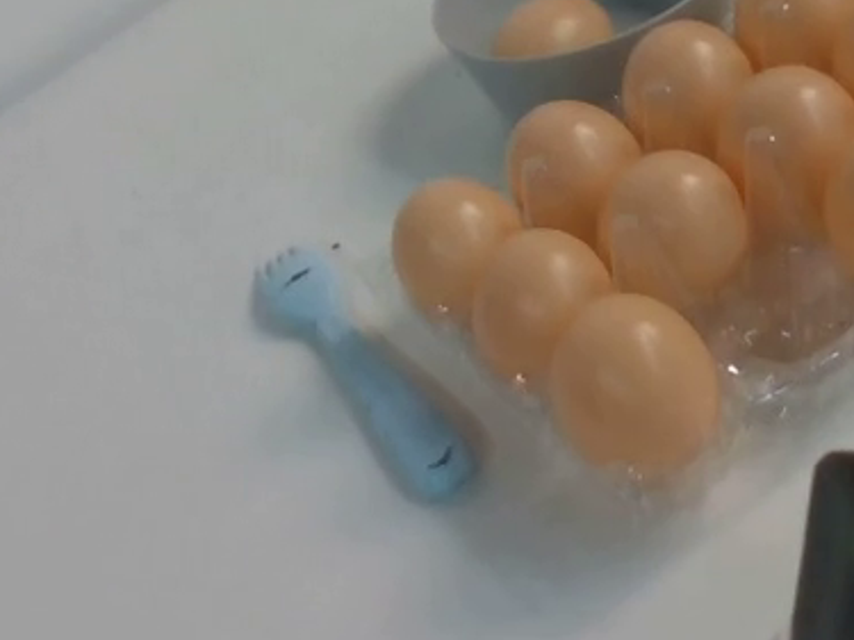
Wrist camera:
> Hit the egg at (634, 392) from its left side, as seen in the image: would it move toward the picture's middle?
No
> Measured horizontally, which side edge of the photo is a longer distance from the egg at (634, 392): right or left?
Left
